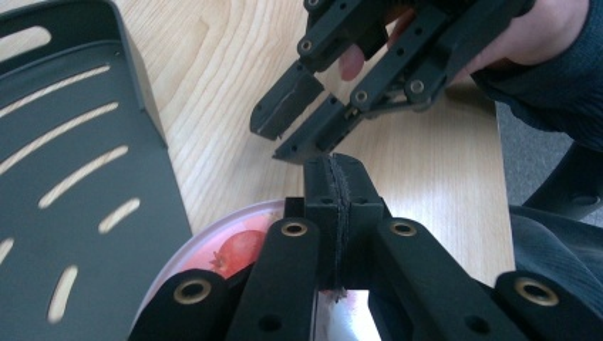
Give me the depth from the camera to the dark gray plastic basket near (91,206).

Looks like 17.8 cm.

